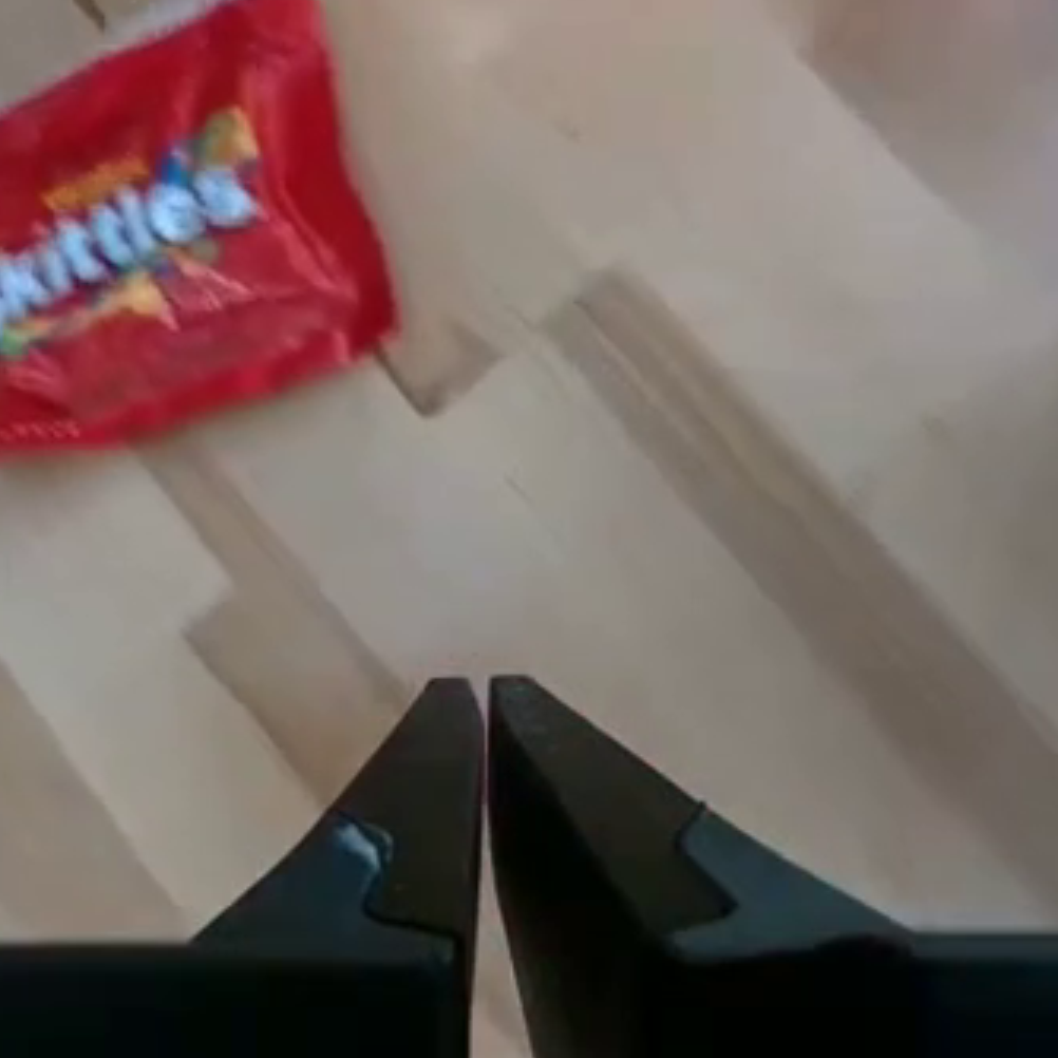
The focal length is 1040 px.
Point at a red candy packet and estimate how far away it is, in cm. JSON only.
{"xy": [144, 229], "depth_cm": 17.9}
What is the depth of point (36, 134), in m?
0.19
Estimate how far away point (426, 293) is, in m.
0.18
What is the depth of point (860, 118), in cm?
16.8
